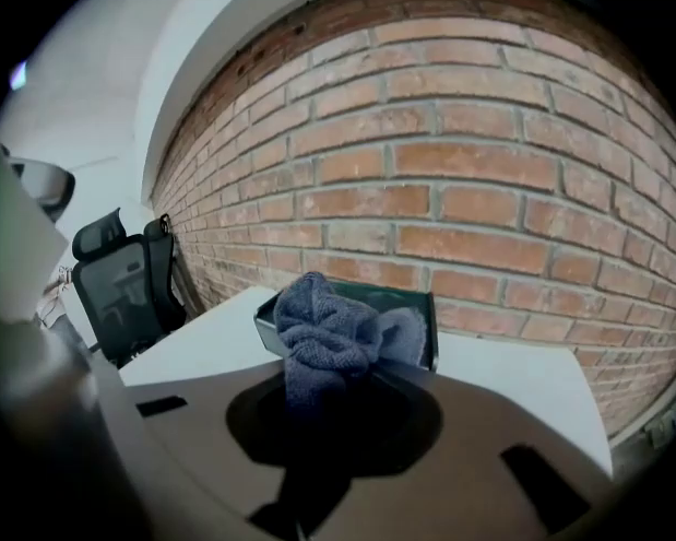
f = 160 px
distance camera to the point at (367, 215)	0.248 metres
real distance the point at (288, 219) to the point at (318, 267)	0.117 metres
the point at (288, 219) vs the point at (378, 197) farther	The point at (288, 219)
